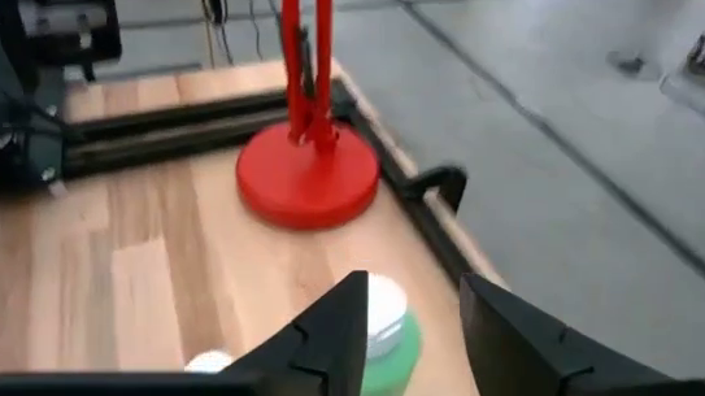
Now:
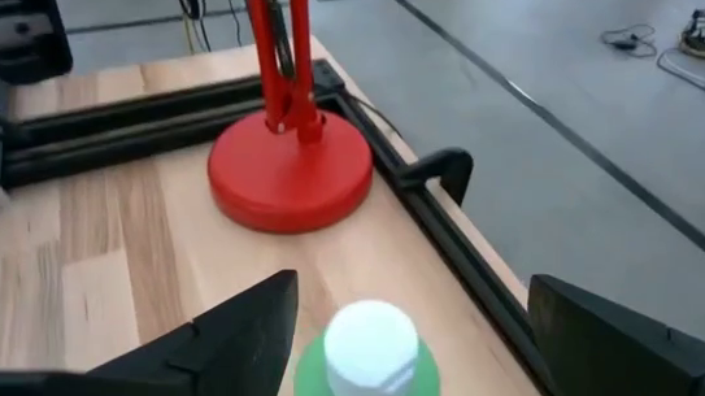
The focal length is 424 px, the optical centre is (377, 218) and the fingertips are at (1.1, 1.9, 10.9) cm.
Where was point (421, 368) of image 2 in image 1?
[406, 329]
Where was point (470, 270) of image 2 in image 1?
[456, 270]
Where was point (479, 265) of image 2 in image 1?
[465, 266]
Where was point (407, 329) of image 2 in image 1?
[398, 296]
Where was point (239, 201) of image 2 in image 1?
[262, 201]
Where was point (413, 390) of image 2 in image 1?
[401, 344]
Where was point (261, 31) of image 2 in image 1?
[291, 57]
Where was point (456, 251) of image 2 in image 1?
[447, 254]
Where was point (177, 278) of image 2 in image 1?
[207, 266]
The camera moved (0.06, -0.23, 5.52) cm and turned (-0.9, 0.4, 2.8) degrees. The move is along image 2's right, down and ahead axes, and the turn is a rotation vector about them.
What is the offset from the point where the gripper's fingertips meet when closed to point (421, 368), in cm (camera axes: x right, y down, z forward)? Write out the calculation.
Match in image 1: (406, 329)
Lens distortion: small
With the camera's turn undone = (406, 329) rotated by (0.9, -0.4, -2.8) degrees = (408, 320)
Parallax in y = 320 - 368 = -48 px
Pixels from centre = 320 - 218 = 102 px
Depth = (focal length · move down - pixels from centre · move ahead) / parallax = (424 · (-0.23) - 102 · 5.52) / (-48) = (-97.52 - 563.04) / (-48) = -660.56 / (-48) = 13.8 cm
Right of the camera = (x - centre x) · depth / focal length = (421 - 377) · 13.8 / 424 = 1.4 cm
Down from the camera = (y - centre y) · depth / focal length = (368 - 218) · 13.8 / 424 = 4.9 cm
From the fingertips = (right, down, depth) - fingertips = (1.4, 4.9, 13.8) - (1.1, 1.9, 10.9) = (0.3, 3.0, 2.9) cm
Would the fingertips close on that exact spot? no
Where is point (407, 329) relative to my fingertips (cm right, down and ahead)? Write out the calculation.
Match in image 1: (398, 296)
Lens distortion: small
With the camera's turn undone = (398, 296) rotated by (0.9, -0.4, -2.8) degrees = (399, 288)
Parallax in y = 288 - 329 = -41 px
Pixels from centre = 288 - 218 = 70 px
Depth = (focal length · move down - pixels from centre · move ahead) / parallax = (424 · (-0.23) - 70 · 5.52) / (-41) = (-97.52 - 386.4) / (-41) = -483.92 / (-41) = 11.8 cm
Right of the camera = (x - centre x) · depth / focal length = (407 - 377) · 11.8 / 424 = 0.8 cm
Down from the camera = (y - centre y) · depth / focal length = (329 - 218) · 11.8 / 424 = 3.1 cm
From the fingertips = (right, down, depth) - fingertips = (0.8, 3.1, 11.8) - (1.1, 1.9, 10.9) = (-0.3, 1.2, 0.9) cm
Would the fingertips close on that exact spot? maybe
